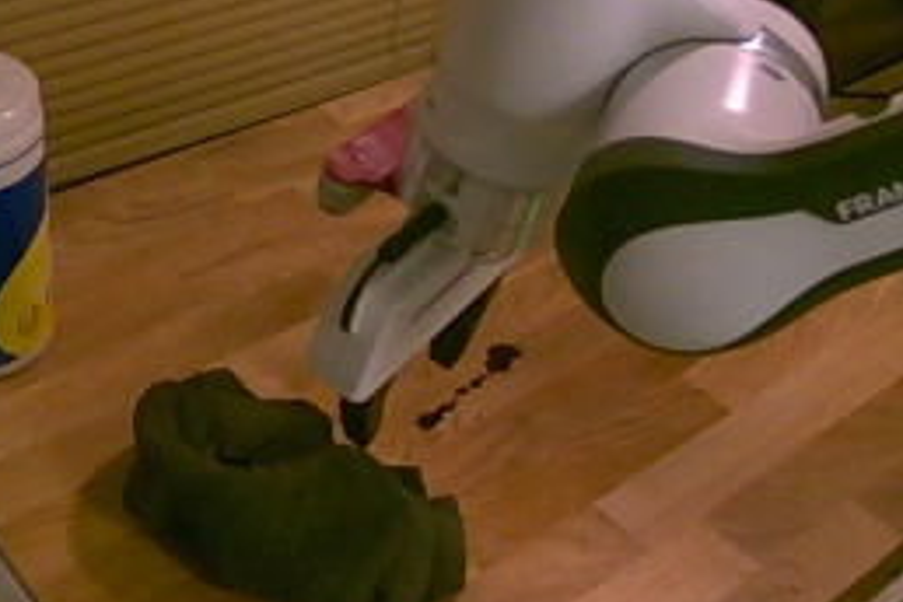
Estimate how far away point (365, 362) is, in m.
0.672
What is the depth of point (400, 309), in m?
0.657
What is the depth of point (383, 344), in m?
0.666
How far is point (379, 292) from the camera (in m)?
0.659
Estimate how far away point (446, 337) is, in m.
0.841
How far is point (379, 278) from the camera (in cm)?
65.1
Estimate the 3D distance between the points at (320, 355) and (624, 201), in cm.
20.2
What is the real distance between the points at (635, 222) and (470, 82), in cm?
11.5
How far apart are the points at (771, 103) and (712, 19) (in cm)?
4.6
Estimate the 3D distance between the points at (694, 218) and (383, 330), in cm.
18.1
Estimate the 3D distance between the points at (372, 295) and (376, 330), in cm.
1.8
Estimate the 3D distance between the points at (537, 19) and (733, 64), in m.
0.085
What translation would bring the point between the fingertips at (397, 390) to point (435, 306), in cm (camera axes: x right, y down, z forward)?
1.5, -6.2, -12.4
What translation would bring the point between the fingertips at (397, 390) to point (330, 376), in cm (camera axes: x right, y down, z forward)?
-3.8, -2.9, -13.9
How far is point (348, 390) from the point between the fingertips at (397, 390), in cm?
14.7
